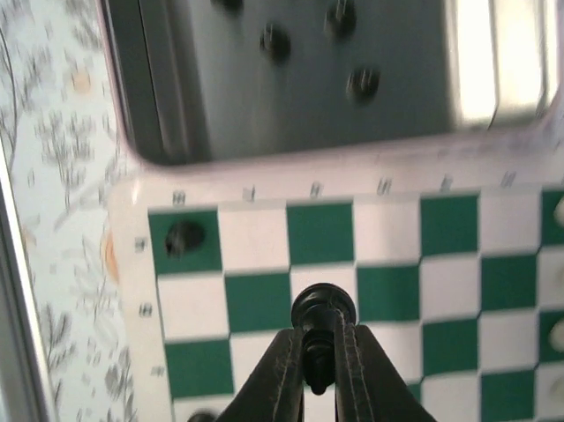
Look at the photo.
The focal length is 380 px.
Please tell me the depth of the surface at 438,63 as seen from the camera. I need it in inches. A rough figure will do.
8 inches
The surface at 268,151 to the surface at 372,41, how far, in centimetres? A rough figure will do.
8 centimetres
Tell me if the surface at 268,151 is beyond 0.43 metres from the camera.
nope
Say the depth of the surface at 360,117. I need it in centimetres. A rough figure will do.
20 centimetres
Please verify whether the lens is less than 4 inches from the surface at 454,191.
nope
